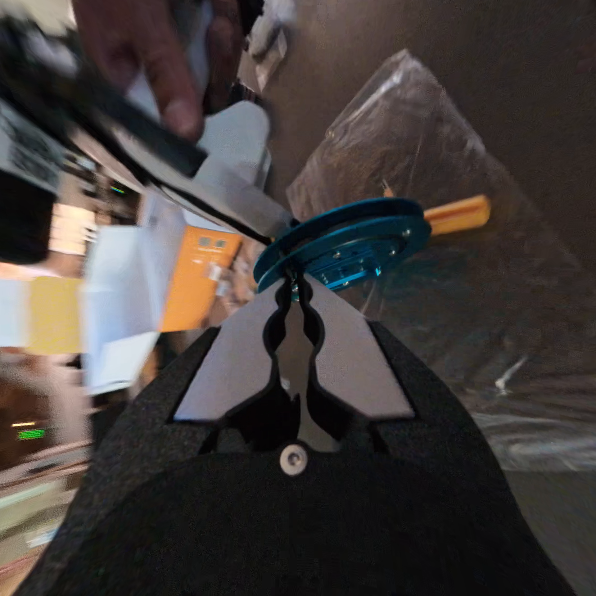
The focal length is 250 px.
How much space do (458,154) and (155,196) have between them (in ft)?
1.880

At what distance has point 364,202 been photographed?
0.371 ft

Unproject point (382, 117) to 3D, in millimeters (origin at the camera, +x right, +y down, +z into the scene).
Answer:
(73, -154, 214)

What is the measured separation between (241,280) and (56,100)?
291 millimetres

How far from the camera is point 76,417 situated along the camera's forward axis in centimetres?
494.5

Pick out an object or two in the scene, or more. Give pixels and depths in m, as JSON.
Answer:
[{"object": "blue double-disc assembly", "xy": [348, 238], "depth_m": 0.119}]

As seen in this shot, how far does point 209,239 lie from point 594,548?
0.433 m

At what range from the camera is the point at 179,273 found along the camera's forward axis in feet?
1.344

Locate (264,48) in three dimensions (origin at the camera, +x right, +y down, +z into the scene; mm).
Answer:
(-46, -339, 340)

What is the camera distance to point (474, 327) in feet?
0.533

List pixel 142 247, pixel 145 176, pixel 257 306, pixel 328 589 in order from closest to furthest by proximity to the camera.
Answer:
pixel 328 589 → pixel 257 306 → pixel 145 176 → pixel 142 247

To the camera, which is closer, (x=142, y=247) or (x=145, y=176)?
(x=145, y=176)

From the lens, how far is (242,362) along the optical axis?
0.079 metres

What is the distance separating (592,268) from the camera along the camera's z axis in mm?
126

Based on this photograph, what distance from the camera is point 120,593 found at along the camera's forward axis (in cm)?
3.7

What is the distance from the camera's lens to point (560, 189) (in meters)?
0.135

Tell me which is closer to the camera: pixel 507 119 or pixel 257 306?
pixel 257 306

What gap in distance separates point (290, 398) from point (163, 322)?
0.332 m
